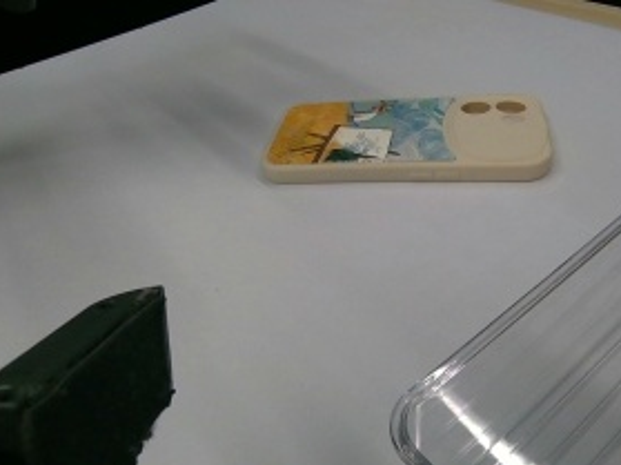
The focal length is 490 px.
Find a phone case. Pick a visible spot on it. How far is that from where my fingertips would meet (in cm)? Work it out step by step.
Where the fingertips would meet: at (389, 294), depth ~ 11.2 cm
Phone case: at (468, 139), depth ~ 28.2 cm
Ahead = object depth - fingertip depth = 28.2 - 11.2 = 17.0 cm
Right of the fingertips ~ 6.0 cm
Down from the fingertips ~ -8.1 cm
Straight-line distance = sqrt(ahead**2 + right**2 + down**2) = sqrt(17.0**2 + 6.0**2 + (-8.1)**2) = 19.8 cm
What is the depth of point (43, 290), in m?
0.256
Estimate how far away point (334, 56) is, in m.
0.399
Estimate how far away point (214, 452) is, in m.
0.181
